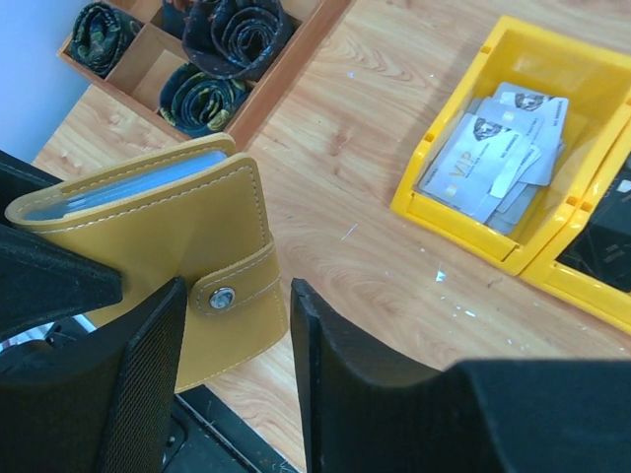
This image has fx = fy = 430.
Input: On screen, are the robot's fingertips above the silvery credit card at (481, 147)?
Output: no
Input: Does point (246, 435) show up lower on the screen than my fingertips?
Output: yes
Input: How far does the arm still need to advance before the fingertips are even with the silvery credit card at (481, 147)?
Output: approx. 22.6 centimetres
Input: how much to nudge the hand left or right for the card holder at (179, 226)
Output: left 1.7 centimetres
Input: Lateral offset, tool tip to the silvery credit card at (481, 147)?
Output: right 21.0 centimetres
